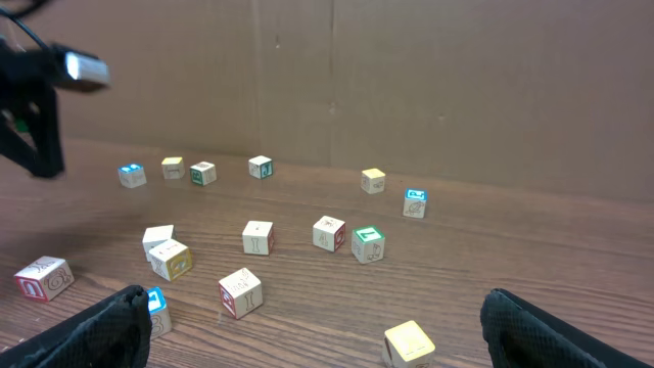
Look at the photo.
Prompt: If you kept only the pixel columns with index above width / 2, would the white cube at 44,277 still be visible?
Response: No.

Prompt: Suppose the image is mirrored top-to-bottom; is the white cube at 44,277 then positioned lower in it than the yellow-rimmed cube at 407,351?
Response: Yes.

Prompt: Dragging the mouse pointer from the yellow-rimmed cube at 407,351 to the white cube at 44,277 in this image, which way would it move, left or right?
Response: Left.

